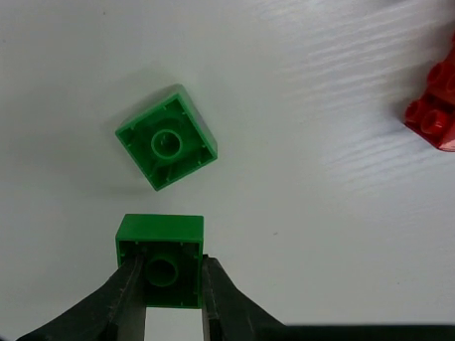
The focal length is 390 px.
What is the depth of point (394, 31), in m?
0.155
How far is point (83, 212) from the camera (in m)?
0.207
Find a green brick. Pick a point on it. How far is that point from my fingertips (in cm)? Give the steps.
Where the fingertips would meet: pixel (174, 262), depth ≈ 14.9 cm
Green brick: pixel (170, 141), depth ≈ 16.5 cm
Forward = object depth − fingertip depth = 16.5 − 14.9 = 1.6 cm
Right of the fingertips ≈ -0.3 cm
Down from the fingertips ≈ -4.9 cm
Total distance = √(forward² + right² + down²) = √(1.6² + (-0.3)² + (-4.9)²) = 5.2 cm
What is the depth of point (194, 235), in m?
0.138
